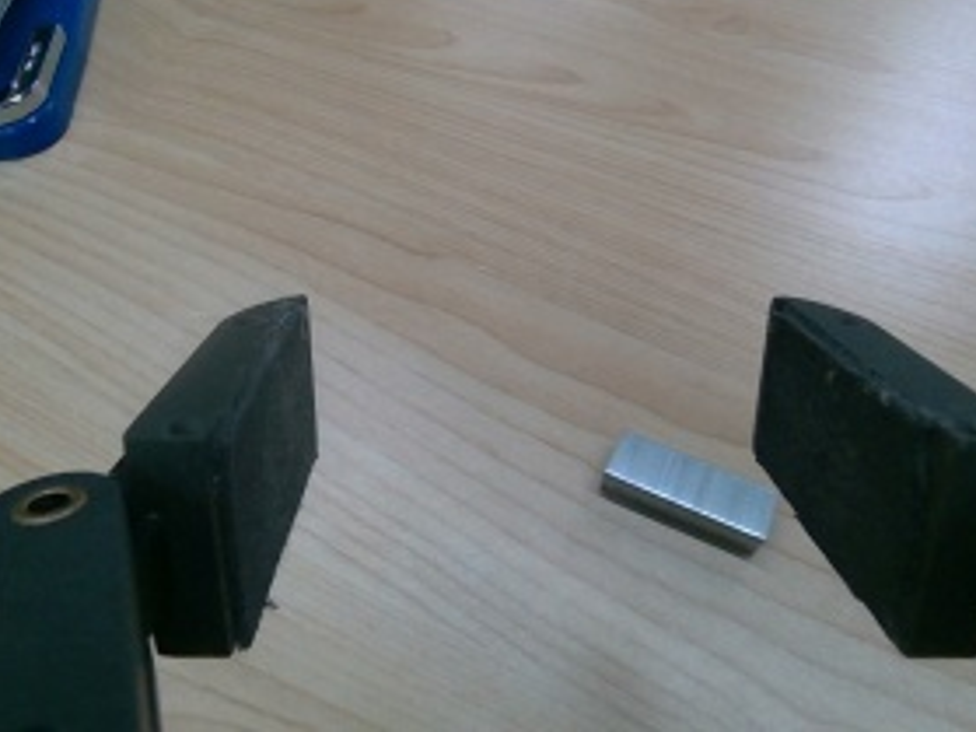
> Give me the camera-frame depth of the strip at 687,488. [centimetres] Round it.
17 centimetres
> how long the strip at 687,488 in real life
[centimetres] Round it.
4 centimetres
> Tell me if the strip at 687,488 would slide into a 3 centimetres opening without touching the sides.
Yep
